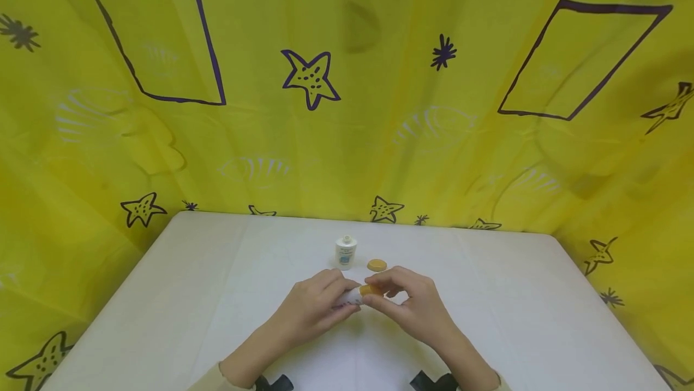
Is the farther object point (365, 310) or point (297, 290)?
point (365, 310)

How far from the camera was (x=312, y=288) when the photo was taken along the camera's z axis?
382mm

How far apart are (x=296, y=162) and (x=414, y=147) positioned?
248 millimetres

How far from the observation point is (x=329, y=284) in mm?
384

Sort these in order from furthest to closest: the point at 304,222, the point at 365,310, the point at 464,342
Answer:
the point at 304,222
the point at 365,310
the point at 464,342

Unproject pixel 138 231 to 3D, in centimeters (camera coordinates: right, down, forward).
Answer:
(-49.1, 9.4, 59.9)

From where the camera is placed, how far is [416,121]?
1.553 feet

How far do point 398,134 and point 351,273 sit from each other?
1.095 feet

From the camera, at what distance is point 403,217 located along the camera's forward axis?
670mm

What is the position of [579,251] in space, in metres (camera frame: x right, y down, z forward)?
(0.575, 0.153, 0.645)

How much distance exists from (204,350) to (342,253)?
293 mm

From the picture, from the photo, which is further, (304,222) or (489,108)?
(304,222)

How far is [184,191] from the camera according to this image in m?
0.620

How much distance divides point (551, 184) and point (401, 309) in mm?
467

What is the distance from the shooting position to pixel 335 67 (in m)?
0.391

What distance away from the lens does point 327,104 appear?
0.442 metres

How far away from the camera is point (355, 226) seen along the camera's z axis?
67.9 cm

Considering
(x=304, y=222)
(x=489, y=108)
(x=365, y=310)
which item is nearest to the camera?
(x=489, y=108)

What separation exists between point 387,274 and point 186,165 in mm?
486

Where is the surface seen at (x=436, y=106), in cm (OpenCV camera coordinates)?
(15.5, -17.2, 45.1)

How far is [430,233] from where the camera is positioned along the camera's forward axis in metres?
0.672

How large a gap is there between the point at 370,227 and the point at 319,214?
0.461 ft
